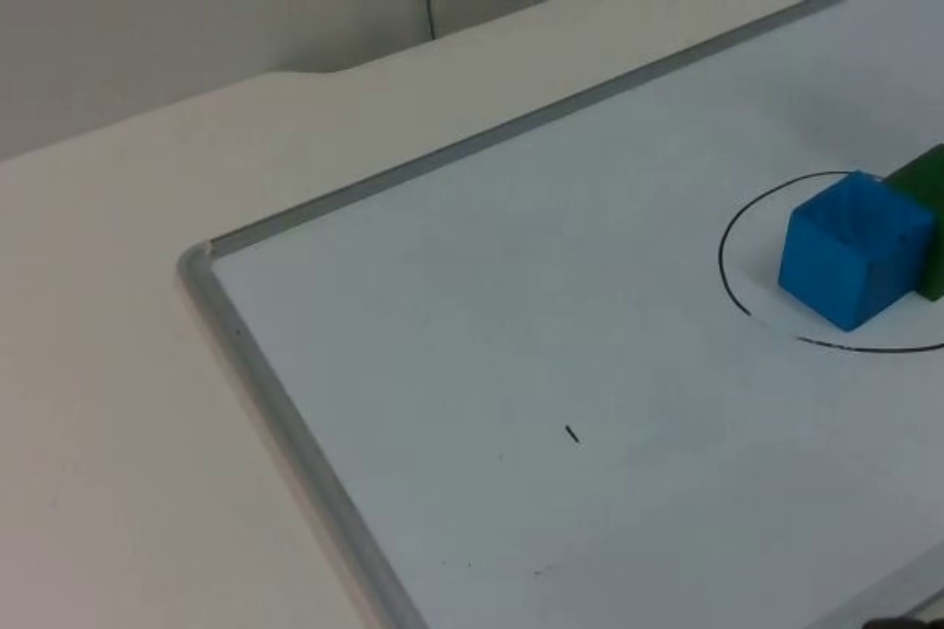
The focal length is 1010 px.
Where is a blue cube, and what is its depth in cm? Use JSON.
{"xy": [860, 238], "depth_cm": 48.7}
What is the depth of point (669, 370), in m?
0.511
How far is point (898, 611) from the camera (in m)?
0.418
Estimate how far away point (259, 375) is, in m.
0.527
